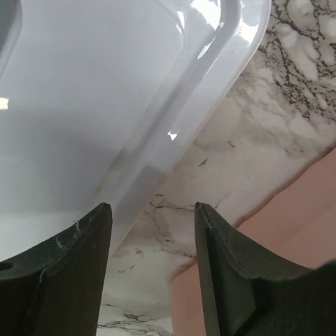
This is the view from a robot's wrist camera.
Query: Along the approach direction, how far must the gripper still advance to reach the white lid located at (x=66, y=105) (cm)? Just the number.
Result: 3.3
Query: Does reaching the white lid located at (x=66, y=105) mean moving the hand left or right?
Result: left
